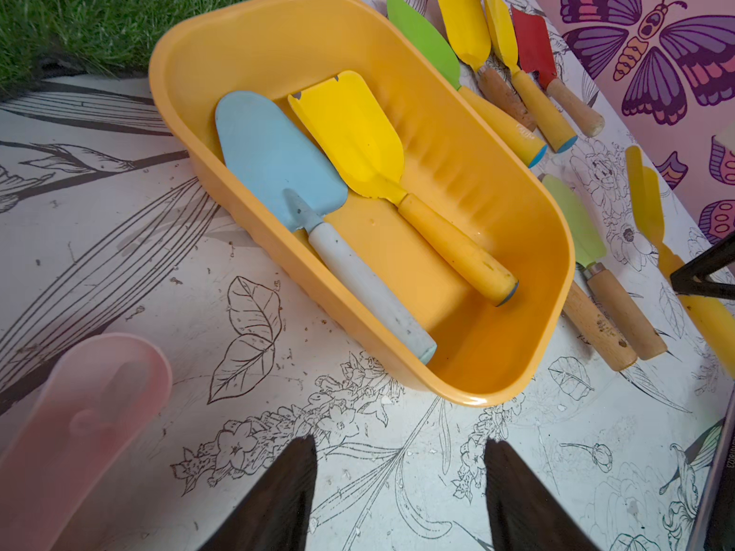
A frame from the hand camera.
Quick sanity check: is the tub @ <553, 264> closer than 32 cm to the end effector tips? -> Yes
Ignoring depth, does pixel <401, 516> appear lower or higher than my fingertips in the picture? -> Lower
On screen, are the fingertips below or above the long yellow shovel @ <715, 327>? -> Below
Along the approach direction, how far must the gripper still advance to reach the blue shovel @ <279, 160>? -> 14.3 cm
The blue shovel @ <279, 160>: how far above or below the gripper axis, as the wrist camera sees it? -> 6.0 cm up
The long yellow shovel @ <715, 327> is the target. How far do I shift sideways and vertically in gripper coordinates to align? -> 24.4 cm right; 5.6 cm down
